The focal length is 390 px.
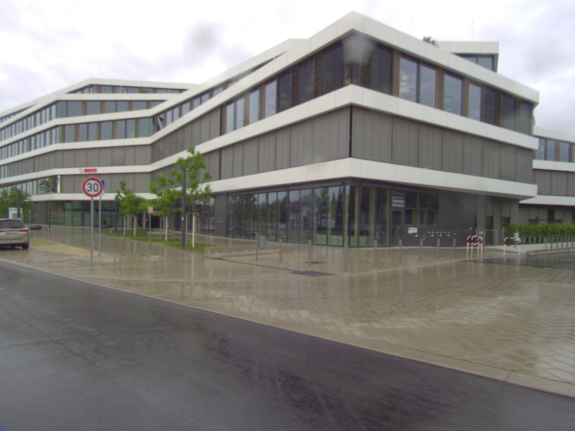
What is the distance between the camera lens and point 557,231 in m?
38.2

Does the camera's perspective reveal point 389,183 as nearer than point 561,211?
Yes

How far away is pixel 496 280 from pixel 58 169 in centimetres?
7314

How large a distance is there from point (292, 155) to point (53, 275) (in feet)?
64.6

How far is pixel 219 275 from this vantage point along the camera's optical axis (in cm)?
1157

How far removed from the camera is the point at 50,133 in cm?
6938

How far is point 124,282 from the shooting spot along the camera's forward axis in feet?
32.1

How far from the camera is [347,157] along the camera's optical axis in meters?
23.3

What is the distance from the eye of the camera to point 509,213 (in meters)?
38.3

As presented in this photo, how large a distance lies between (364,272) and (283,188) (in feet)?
59.0

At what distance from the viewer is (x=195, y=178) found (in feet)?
75.7

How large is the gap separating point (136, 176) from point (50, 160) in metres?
21.0

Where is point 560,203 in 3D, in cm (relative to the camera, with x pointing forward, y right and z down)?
(4883, 3418, -143)

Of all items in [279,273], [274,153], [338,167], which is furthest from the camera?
[274,153]

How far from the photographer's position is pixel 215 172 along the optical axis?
129 feet

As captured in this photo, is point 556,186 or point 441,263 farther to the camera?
point 556,186

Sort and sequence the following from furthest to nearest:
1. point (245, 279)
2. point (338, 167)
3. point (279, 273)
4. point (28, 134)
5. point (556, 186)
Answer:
point (28, 134) > point (556, 186) > point (338, 167) > point (279, 273) > point (245, 279)

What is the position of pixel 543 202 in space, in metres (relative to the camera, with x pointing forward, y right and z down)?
(47.91, 31.41, -1.54)

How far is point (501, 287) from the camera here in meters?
8.85

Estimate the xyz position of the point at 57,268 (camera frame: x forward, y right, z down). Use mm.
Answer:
(12995, -7774, 1731)

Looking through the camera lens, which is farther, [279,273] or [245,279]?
[279,273]

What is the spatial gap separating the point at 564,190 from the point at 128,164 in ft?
203

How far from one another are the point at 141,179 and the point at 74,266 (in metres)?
49.8
